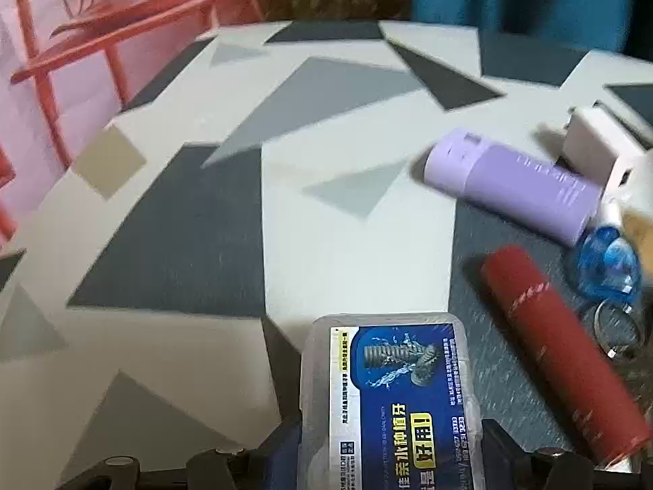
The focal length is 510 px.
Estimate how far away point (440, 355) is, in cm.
14.6
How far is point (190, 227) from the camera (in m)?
0.253
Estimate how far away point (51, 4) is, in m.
0.513
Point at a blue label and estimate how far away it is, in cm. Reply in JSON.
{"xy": [405, 370], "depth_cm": 14.3}
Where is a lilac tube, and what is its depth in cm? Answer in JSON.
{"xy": [554, 202], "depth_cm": 23.4}
